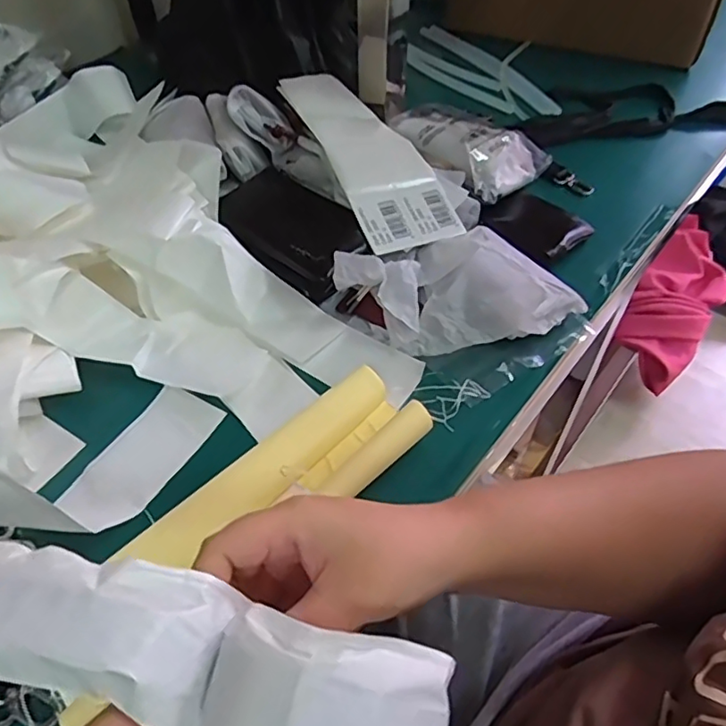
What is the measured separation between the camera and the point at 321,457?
1.422 feet

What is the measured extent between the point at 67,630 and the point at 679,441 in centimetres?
134.2

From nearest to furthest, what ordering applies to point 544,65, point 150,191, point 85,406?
point 85,406
point 150,191
point 544,65

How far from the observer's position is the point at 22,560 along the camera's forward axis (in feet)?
0.80

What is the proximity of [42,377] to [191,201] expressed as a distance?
0.19m

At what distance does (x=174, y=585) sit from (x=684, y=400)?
1.33 m

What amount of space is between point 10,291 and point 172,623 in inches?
12.07

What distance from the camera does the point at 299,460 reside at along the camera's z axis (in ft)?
1.42

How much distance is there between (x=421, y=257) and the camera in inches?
20.93

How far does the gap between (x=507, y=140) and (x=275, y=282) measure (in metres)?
0.28

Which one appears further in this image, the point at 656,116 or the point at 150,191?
the point at 656,116

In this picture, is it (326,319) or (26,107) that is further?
(26,107)

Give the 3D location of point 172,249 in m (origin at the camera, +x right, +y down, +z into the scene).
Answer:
(-0.158, -0.094, 0.486)

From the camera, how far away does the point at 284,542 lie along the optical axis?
257 mm

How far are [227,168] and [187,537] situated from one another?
1.238 feet

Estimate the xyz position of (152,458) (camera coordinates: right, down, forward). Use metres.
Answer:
(-0.157, 0.071, 0.437)

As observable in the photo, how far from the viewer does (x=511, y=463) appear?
1.21m

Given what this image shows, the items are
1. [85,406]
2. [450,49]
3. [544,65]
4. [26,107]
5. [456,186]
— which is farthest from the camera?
[450,49]

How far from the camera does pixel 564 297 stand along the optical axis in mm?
493

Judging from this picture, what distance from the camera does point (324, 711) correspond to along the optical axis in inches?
8.08

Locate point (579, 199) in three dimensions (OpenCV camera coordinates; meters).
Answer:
(0.239, -0.181, 0.645)

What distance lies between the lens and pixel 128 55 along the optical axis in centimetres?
88.7

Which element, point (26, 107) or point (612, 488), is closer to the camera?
point (612, 488)
